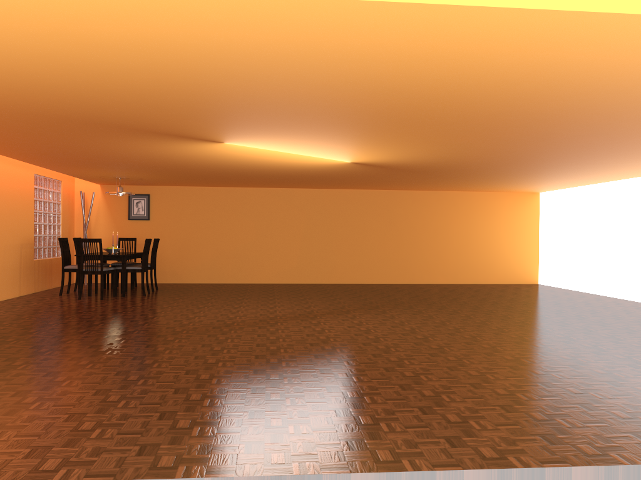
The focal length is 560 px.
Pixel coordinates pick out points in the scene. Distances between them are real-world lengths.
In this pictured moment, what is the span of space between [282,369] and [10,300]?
16.8ft

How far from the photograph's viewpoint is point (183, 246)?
386 inches

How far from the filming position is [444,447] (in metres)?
2.27

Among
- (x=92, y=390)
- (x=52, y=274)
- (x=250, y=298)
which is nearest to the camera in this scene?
(x=92, y=390)

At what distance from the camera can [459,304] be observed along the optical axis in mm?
7094

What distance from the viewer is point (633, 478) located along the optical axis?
211 cm

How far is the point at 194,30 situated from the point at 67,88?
1346 millimetres

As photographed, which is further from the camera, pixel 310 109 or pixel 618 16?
pixel 310 109

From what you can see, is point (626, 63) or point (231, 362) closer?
point (626, 63)

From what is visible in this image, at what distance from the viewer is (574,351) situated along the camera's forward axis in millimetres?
4221

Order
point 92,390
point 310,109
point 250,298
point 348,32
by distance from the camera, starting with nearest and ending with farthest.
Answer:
point 348,32 → point 92,390 → point 310,109 → point 250,298

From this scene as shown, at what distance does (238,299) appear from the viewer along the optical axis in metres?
7.48

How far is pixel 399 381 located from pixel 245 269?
22.5 feet

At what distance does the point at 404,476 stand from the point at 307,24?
178 centimetres

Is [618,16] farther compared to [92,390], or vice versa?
[92,390]

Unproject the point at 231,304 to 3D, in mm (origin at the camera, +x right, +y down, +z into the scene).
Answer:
(-1105, 801, 6926)

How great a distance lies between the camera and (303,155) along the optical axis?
587 cm

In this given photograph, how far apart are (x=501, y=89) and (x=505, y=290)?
6.35 meters

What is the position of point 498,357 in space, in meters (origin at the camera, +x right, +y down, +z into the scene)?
(1.28, 0.85, 3.98)

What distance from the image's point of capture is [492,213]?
33.9ft

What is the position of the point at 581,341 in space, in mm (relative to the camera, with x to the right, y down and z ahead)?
(2177, 849, 4635)

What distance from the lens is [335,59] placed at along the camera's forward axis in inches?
105

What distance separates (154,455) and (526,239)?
942 centimetres
